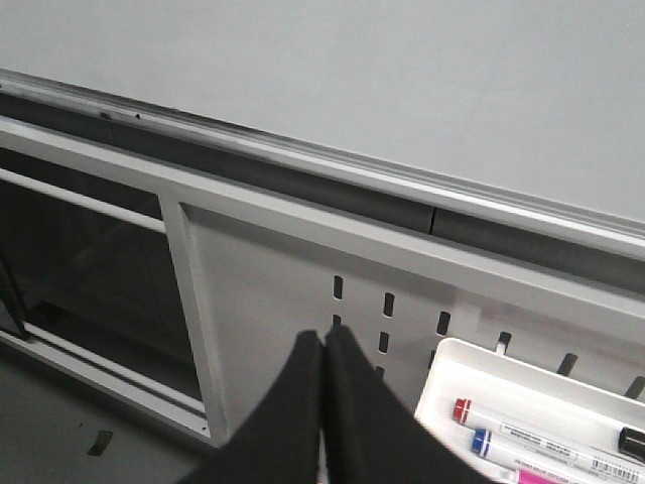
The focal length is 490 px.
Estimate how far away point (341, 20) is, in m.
0.25
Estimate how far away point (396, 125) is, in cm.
26.8
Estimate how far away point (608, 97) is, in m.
0.22
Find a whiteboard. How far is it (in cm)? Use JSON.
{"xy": [516, 96], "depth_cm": 23.4}
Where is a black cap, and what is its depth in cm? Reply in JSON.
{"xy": [626, 443], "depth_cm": 30.5}
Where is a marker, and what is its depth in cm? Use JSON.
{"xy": [603, 464], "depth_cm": 29.5}
